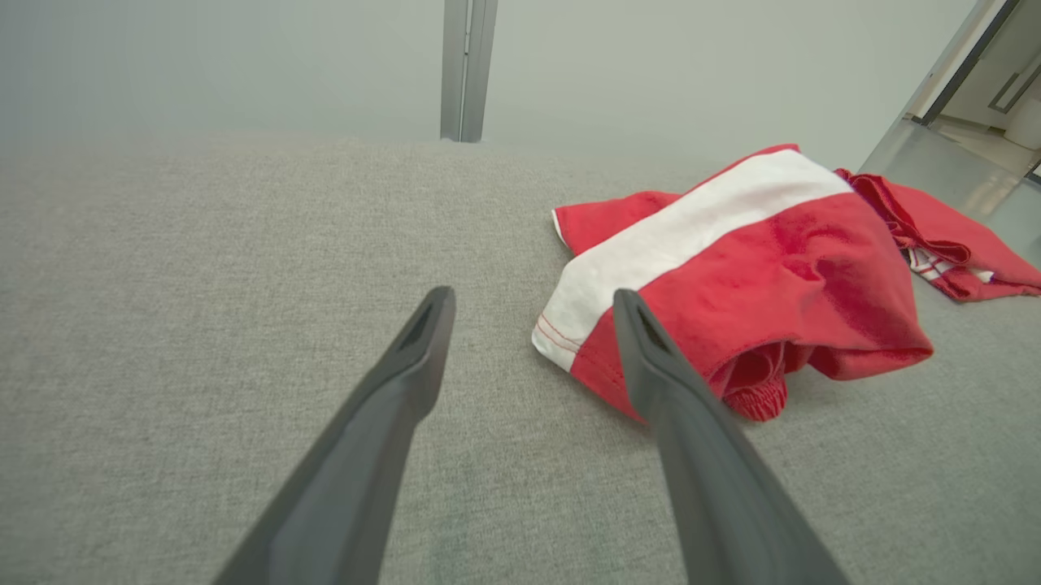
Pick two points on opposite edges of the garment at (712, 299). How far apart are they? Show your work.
Actual span ≈ 16.8 cm
Endpoints: (538, 349), (895, 248)
Span in the image = √((895 - 538)² + (349 - 248)²) = 371 px
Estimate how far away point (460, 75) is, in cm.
63.0
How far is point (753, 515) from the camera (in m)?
0.054
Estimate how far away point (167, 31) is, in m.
0.508
